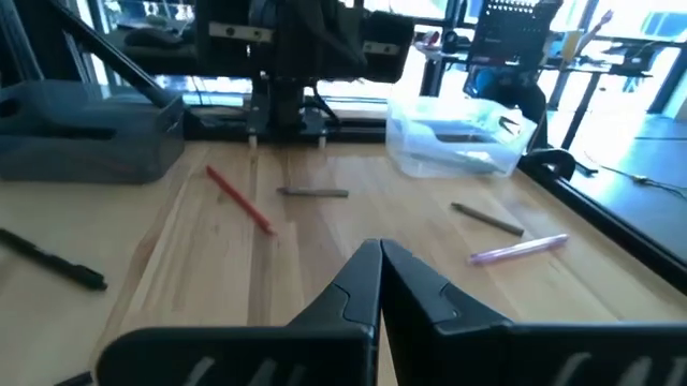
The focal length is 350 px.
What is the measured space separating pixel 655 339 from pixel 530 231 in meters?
0.420

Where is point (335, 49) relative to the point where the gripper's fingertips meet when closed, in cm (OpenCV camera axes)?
(-2.2, -13.4, 16.9)

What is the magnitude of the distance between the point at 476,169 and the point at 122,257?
447mm

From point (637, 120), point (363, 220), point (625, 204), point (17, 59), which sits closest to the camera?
point (363, 220)

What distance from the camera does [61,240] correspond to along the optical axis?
1.041 ft

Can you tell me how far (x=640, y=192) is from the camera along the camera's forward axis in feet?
8.462

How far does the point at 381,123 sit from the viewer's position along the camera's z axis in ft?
2.073

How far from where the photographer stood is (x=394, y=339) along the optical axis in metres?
0.085

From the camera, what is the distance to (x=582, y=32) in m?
2.551

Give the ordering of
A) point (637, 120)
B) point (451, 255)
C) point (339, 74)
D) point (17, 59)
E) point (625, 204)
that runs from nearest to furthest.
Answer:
point (339, 74), point (451, 255), point (17, 59), point (625, 204), point (637, 120)

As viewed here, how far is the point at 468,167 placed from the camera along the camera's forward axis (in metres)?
0.504

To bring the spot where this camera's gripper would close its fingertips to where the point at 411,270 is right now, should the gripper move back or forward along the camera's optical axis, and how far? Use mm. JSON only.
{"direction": "back", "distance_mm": 28}

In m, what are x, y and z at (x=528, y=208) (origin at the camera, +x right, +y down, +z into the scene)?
(0.236, 0.020, 0.455)

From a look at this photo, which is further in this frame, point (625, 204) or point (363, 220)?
point (625, 204)

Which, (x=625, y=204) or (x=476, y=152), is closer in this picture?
(x=476, y=152)

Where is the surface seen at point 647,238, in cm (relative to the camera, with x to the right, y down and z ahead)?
(34.0, 5.1, 39.1)

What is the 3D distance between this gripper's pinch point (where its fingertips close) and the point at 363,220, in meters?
0.286

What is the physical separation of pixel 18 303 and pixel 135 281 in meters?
0.075

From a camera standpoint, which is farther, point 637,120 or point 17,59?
point 637,120

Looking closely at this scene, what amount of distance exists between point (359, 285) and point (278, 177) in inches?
15.85

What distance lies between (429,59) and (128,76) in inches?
96.99

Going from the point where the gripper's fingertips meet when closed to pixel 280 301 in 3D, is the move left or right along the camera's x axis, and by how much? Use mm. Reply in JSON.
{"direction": "left", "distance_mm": 67}

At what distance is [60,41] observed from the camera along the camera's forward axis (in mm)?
476

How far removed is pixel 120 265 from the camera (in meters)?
0.299

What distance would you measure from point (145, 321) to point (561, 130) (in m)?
3.980

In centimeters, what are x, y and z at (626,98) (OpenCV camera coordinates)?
(338.6, -117.0, 419.2)

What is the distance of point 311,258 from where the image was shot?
1.086ft
